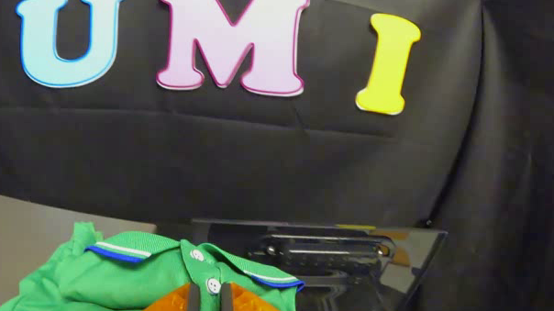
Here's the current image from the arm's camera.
1. What's the as-the-crow-flies distance from pixel (339, 50) to the black cloth wall seen at (207, 161)? [millimetres]
about 470 millimetres
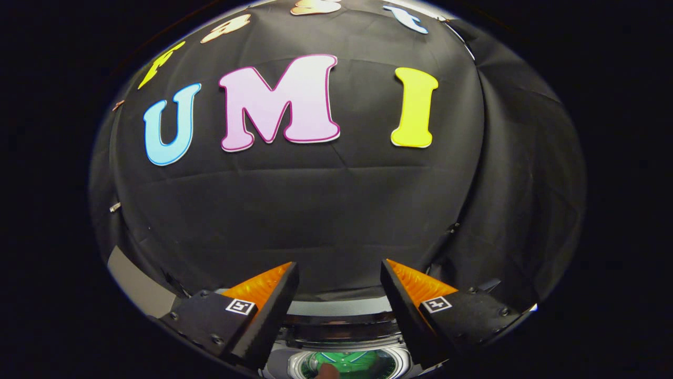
2. What's the as-the-crow-flies distance from pixel (271, 252) to the black cloth wall seen at (326, 210)? [millimetres]
about 308 millimetres
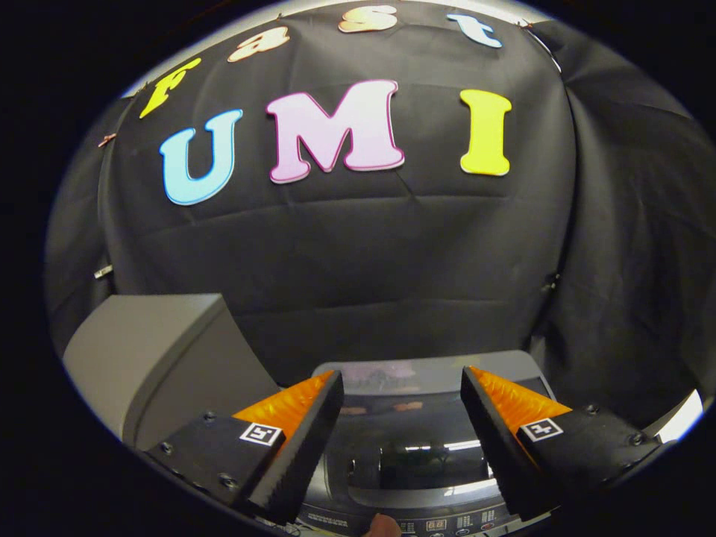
3. What's the as-the-crow-flies distance from pixel (281, 218) to pixel (444, 189)? [millimetres]
about 435 millimetres
